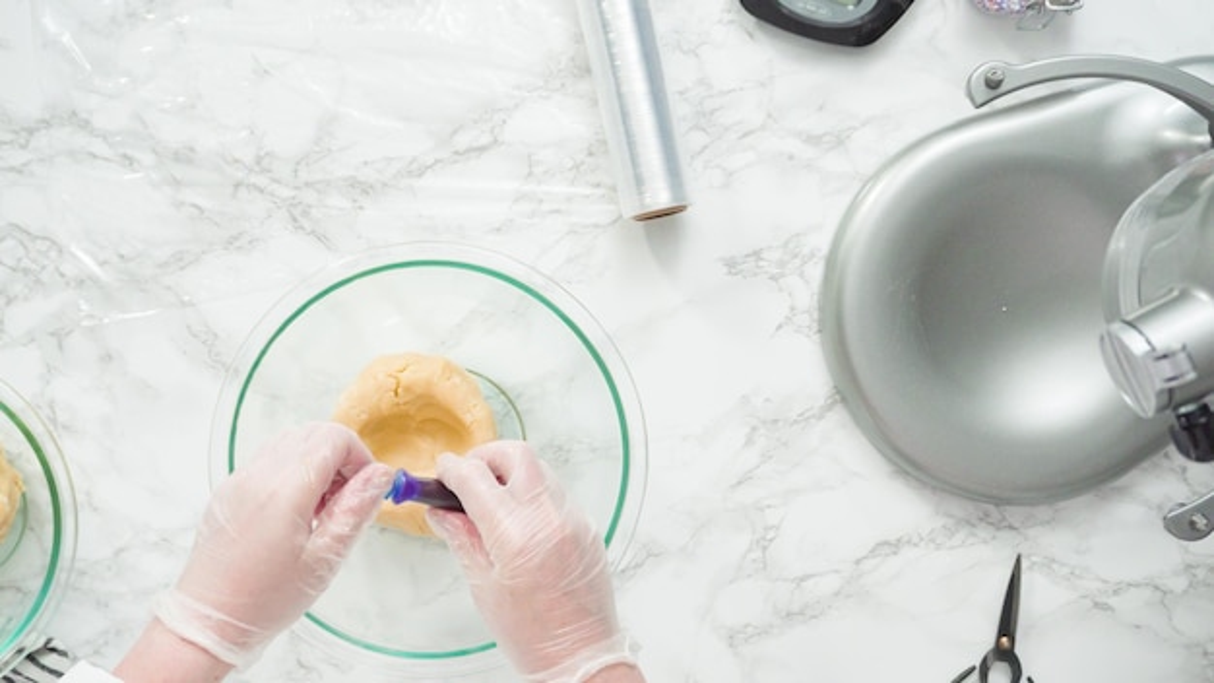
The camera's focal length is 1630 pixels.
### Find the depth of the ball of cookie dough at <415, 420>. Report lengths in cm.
102.2 cm

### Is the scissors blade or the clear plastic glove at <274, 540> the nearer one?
the clear plastic glove

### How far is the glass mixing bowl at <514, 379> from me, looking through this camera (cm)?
105.0 cm

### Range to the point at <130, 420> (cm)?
106.0 cm

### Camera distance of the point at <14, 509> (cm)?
101.6 cm

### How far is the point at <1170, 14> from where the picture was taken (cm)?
108.3 cm

